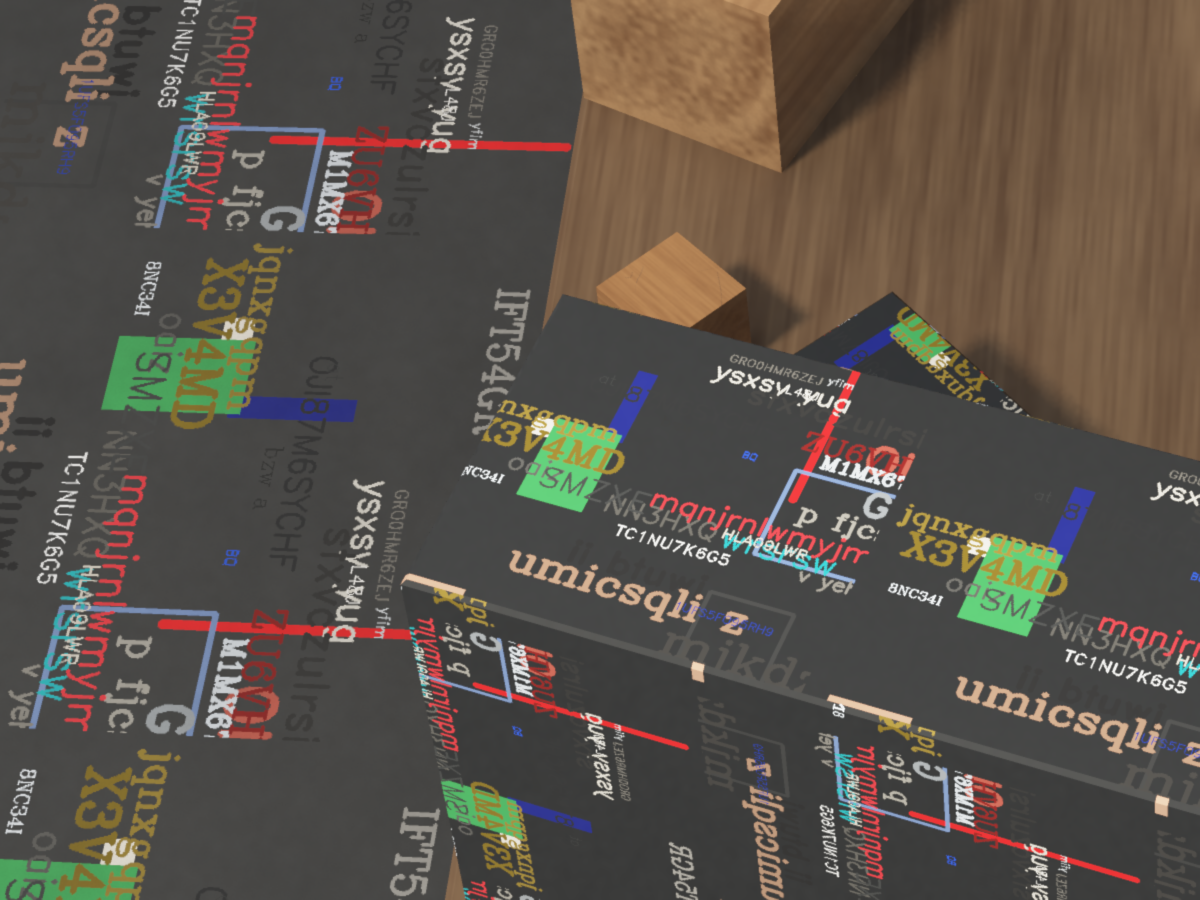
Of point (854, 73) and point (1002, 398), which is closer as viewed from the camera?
point (1002, 398)

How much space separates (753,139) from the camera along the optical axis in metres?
1.034

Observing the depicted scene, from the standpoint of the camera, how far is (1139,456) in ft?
2.270

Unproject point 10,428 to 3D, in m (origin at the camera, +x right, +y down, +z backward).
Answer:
(-0.285, -0.010, -2.107)

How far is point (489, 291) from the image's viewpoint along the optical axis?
2.135 meters

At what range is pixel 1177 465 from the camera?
690 mm

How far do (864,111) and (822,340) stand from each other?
0.112 metres

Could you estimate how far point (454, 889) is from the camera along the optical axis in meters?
0.916

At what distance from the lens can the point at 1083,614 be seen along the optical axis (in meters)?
0.673

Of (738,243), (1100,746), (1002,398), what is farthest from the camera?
(738,243)

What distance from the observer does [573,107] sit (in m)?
2.210

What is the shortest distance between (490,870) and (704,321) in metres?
0.257

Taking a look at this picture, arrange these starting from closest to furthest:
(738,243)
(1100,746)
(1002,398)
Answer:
(1100,746), (1002,398), (738,243)

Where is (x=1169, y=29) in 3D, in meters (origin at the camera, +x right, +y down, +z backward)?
(0.138, -0.102, -1.056)

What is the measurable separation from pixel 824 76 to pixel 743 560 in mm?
370

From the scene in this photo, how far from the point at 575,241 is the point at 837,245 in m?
0.062

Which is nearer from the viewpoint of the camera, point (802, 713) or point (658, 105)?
point (802, 713)

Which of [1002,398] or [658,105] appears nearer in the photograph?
[1002,398]

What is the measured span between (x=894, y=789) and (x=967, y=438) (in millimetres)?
60

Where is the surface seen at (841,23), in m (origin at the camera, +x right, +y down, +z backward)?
(0.057, -0.101, -1.036)

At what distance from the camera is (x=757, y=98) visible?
1.022m

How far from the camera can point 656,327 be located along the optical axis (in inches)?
28.28

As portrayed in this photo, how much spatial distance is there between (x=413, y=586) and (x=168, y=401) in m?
1.432
